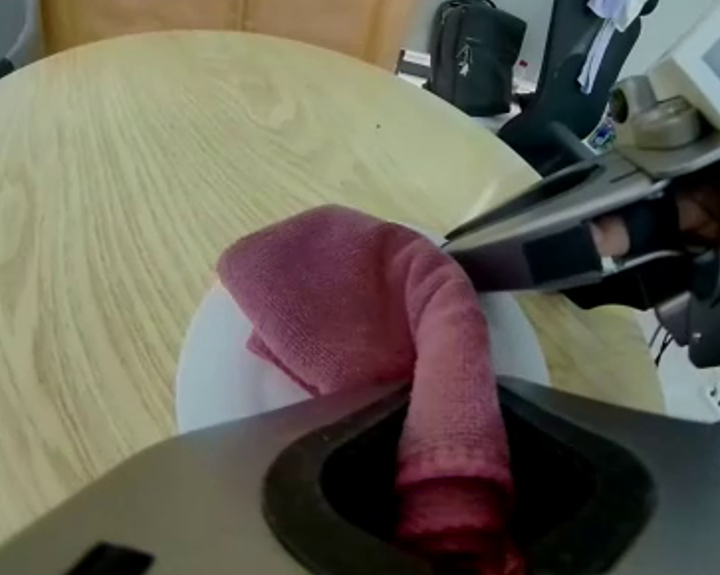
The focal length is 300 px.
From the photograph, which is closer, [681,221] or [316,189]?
[681,221]

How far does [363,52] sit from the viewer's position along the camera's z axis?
639 mm

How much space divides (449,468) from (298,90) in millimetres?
276

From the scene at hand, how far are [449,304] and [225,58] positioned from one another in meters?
0.299

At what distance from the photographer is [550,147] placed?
23.32 inches

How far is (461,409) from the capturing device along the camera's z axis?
0.258 ft

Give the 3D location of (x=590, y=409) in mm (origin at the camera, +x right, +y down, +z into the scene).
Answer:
(60, 38, 66)

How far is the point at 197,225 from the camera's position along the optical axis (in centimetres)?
14.8

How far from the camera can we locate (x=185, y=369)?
0.113 metres

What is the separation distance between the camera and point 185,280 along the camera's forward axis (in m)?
0.134

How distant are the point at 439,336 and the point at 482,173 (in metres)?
0.190

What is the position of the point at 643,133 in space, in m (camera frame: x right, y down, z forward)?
(0.101, -0.053, 0.067)

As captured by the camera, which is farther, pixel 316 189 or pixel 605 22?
pixel 605 22

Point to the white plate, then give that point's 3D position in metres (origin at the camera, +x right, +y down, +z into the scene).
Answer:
(215, 381), at (-0.064, 0.042, 0.134)

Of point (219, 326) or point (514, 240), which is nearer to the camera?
point (514, 240)

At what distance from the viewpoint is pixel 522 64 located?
861 mm

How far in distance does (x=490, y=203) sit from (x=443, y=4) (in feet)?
3.334

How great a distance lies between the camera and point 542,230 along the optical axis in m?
0.093
